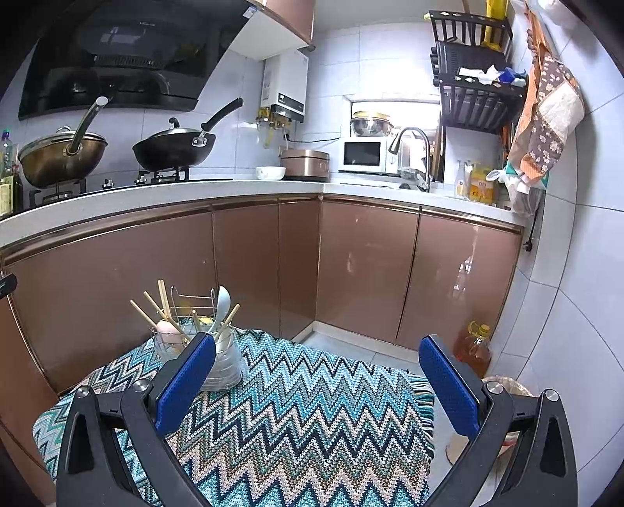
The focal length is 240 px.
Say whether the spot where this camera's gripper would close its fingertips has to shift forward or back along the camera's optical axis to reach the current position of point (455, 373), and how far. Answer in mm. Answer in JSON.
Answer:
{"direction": "back", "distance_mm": 53}

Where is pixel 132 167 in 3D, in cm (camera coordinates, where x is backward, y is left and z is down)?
(-74.6, 79.9, -42.2)

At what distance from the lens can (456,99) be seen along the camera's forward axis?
2.471ft

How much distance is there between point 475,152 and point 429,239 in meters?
0.779

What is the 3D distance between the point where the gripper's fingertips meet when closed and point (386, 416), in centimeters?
31.0

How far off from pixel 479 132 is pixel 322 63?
1.242 m

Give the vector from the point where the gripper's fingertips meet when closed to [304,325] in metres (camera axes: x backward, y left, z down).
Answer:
(-1.071, 0.069, 0.267)

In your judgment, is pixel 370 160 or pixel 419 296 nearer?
pixel 419 296

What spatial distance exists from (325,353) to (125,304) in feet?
1.518

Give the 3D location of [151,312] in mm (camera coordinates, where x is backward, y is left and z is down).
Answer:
(-473, 402, 114)

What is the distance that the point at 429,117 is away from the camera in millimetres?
1195

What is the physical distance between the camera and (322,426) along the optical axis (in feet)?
1.015

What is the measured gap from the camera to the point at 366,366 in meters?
0.450

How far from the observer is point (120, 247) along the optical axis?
1.241 ft

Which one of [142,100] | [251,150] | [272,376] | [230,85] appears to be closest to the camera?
[272,376]

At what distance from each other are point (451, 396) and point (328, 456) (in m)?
0.282

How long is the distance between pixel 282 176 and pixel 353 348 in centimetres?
105.3

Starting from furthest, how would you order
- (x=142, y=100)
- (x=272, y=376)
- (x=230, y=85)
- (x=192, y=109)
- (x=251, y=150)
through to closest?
(x=251, y=150), (x=230, y=85), (x=192, y=109), (x=142, y=100), (x=272, y=376)

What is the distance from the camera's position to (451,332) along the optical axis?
3.044 ft

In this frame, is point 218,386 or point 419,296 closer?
point 218,386

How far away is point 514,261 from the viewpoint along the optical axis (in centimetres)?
72.2

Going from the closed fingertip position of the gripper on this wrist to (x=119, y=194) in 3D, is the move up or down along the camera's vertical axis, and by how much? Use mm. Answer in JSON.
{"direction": "up", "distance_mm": 179}

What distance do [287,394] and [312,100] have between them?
1.835 metres

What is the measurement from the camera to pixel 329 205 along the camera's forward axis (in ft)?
3.543

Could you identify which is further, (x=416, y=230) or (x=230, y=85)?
(x=230, y=85)

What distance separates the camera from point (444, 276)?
896mm

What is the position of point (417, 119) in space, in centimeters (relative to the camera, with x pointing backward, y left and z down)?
(-123.7, -64.2, -93.0)
